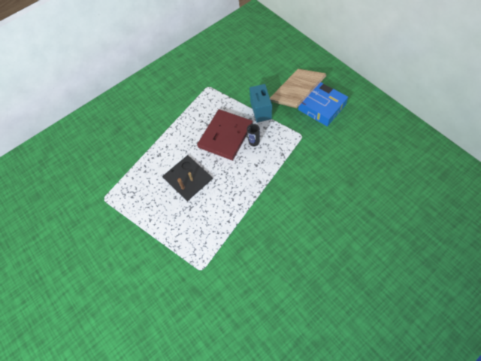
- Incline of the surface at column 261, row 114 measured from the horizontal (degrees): 90 deg
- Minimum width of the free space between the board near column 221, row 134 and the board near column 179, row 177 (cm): 3.4 centimetres
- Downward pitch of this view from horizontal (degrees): 62 deg
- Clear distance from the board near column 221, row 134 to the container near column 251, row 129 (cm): 1.0 centimetres
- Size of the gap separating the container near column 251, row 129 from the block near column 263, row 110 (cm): 4.4 centimetres
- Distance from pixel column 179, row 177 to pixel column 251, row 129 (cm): 21.5 centimetres
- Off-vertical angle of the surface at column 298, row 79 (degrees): 67 deg
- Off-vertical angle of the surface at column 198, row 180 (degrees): 90 deg
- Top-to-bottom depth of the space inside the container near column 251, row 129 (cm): 4.9 centimetres
